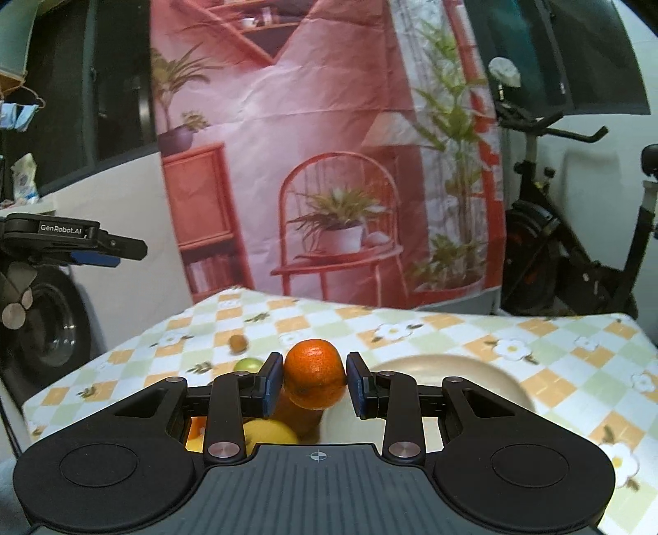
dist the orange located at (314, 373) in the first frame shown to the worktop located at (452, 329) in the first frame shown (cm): 35.6
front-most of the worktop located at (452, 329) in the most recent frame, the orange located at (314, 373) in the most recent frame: orange
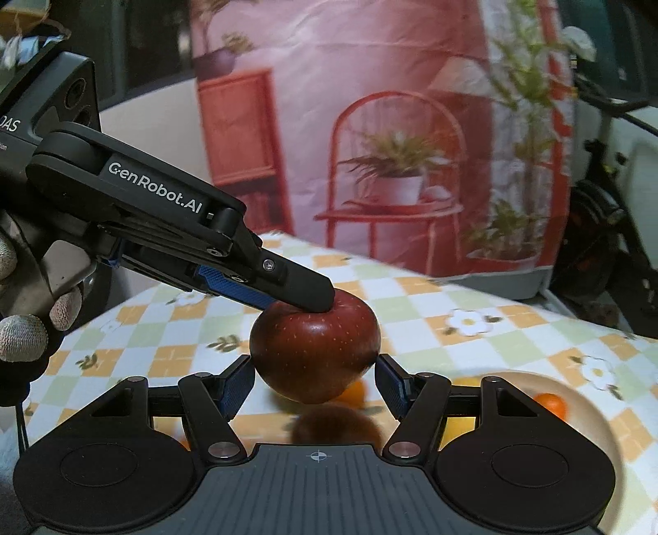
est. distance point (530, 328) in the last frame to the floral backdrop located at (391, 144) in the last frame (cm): 63.9
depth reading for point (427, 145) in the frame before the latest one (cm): 95.0
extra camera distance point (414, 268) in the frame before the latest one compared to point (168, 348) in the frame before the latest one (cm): 59.3
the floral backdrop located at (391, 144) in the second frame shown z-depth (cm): 76.5
